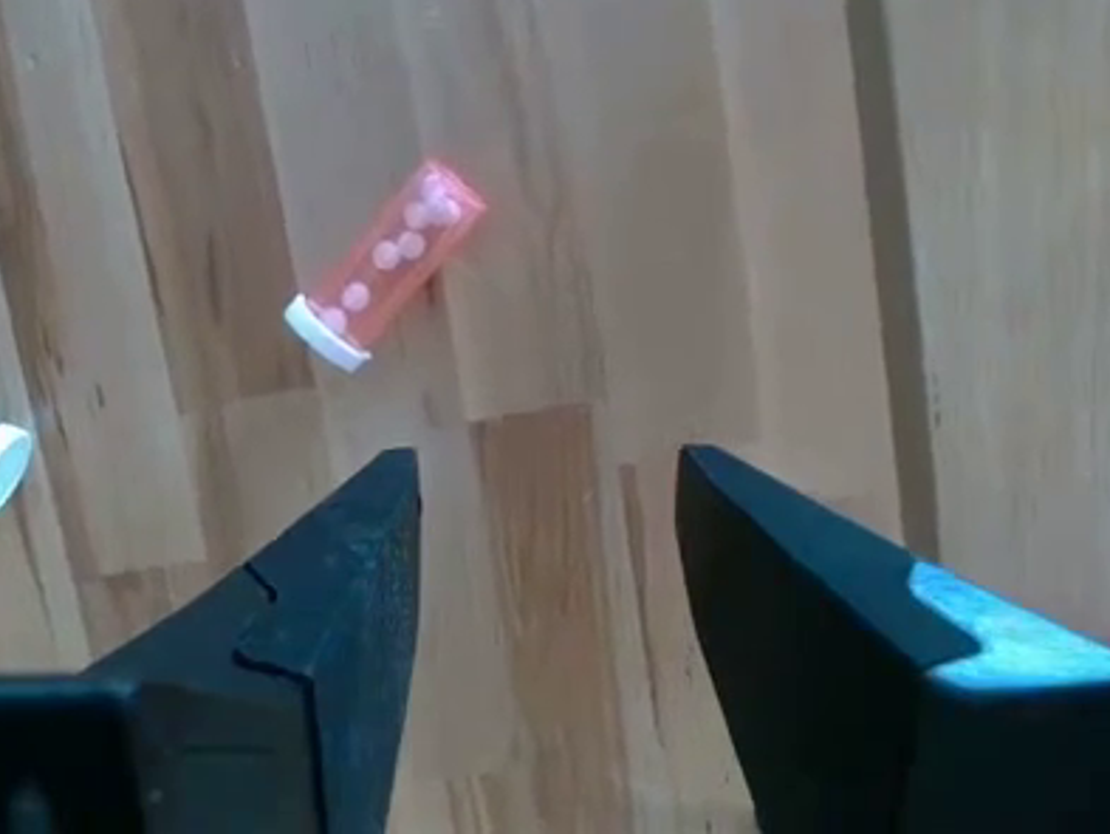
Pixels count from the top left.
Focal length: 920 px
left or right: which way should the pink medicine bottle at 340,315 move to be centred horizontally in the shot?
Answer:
Right
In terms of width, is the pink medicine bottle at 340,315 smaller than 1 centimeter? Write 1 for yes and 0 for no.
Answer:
0
